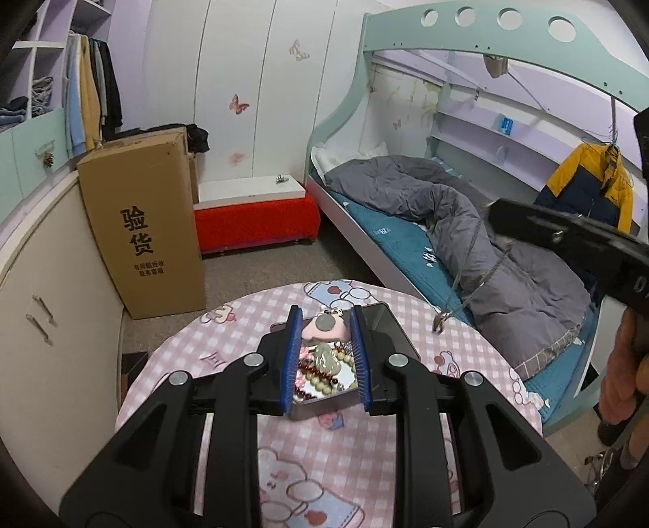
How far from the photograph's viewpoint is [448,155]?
1920mm

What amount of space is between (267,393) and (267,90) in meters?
1.628

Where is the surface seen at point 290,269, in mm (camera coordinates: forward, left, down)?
(1489, 218, 113)

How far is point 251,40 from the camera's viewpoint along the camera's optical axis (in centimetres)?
103.3

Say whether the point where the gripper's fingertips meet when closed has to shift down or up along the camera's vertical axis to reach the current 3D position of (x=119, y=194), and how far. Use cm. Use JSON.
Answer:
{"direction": "up", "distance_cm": 23.7}

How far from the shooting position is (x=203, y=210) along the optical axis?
1.222 metres

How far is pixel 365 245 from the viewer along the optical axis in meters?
1.185

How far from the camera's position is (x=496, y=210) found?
10.2 centimetres

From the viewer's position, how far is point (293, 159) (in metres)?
1.647

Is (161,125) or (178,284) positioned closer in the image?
(178,284)

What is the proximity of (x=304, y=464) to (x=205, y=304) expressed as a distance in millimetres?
1138

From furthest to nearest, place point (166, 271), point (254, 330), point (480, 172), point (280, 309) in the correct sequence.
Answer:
point (480, 172)
point (166, 271)
point (280, 309)
point (254, 330)

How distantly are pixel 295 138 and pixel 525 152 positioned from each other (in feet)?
5.304

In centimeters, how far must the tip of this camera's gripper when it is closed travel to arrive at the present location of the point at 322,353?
17.8

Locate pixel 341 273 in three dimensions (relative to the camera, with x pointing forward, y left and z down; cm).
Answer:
(152.3, -9.1, 14.0)

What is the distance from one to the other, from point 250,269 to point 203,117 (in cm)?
97.2

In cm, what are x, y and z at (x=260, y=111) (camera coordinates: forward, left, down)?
(135.3, 41.4, -86.2)

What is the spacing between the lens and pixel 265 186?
4.837 feet

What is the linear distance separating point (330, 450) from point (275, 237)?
1.395m

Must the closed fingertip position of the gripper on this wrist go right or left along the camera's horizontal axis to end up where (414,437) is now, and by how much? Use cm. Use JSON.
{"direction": "right", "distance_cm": 2.2}

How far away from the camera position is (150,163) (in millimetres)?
666

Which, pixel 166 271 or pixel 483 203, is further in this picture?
pixel 483 203

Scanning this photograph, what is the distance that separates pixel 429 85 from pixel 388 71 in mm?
454

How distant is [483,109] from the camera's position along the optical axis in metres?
1.435

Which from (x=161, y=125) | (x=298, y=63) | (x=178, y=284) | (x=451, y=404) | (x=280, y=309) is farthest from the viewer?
(x=298, y=63)

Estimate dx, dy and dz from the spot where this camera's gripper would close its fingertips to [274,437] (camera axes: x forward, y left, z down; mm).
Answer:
(75, 54, 162)

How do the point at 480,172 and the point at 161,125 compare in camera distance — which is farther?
the point at 480,172
